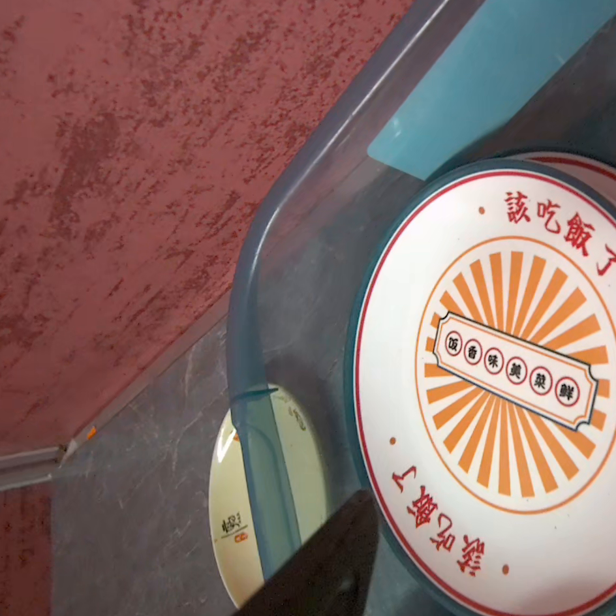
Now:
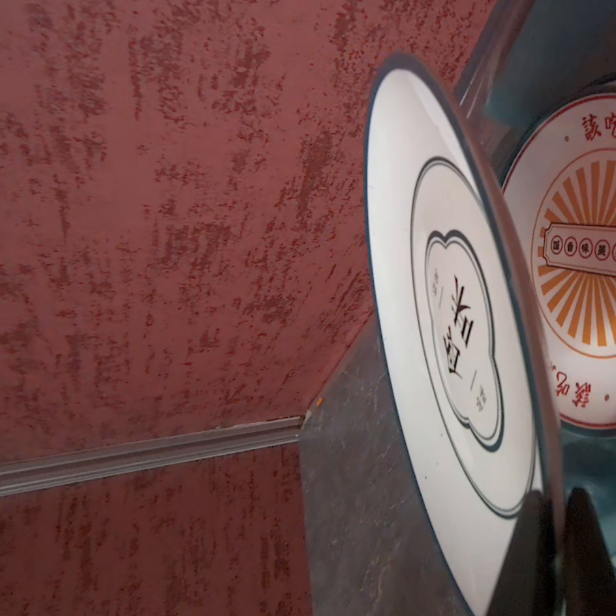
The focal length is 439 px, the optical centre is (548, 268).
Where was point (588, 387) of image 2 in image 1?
[480, 546]
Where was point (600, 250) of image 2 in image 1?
[513, 369]
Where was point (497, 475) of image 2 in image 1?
out of view
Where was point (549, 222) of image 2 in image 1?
[445, 310]
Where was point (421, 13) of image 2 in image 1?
out of view
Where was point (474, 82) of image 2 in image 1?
[361, 110]
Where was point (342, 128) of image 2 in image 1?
[139, 113]
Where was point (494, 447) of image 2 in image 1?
out of view
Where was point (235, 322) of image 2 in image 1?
out of view
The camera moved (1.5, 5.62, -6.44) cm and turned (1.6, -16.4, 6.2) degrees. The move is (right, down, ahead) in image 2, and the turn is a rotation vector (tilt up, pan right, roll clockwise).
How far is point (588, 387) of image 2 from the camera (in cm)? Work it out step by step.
Same point in image 1: (480, 546)
Lens distortion: small, but non-square pixels can throw off triangulation
Estimated depth ~ 25.5 cm
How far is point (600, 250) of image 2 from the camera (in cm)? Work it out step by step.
Same point in image 1: (513, 369)
Lens distortion: small, but non-square pixels can throw off triangulation
Estimated depth ~ 25.5 cm
